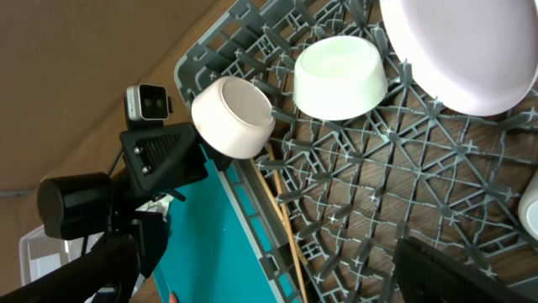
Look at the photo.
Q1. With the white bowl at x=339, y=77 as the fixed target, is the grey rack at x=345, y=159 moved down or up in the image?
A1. up

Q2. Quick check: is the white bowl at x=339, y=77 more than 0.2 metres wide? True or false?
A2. False

